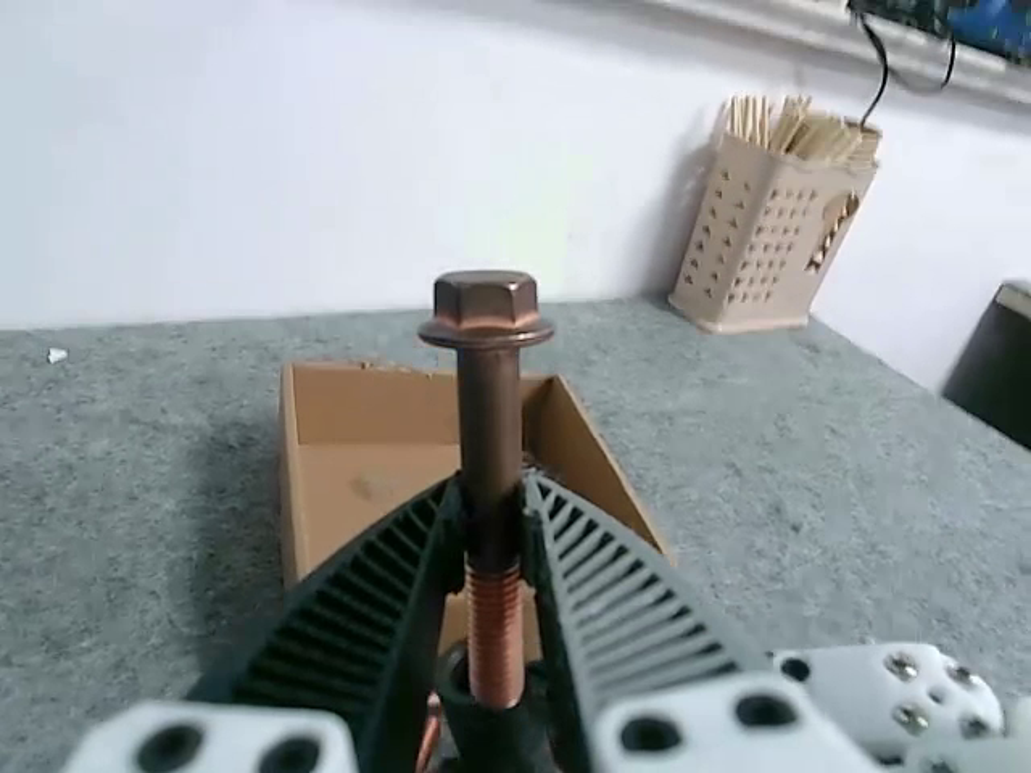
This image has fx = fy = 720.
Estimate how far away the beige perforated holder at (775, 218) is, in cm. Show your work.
True size ~ 16.0 cm
Opposite edges: (740, 331), (797, 158)
Apparent size = sqrt((797 - 740)**2 + (331 - 158)**2) = 182 px
Distance = focal length * true size / apparent size = 720 * 16.0 / 182 = 63.3 cm
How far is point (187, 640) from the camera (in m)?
0.279
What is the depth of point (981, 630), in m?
0.395
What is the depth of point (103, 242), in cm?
41.9
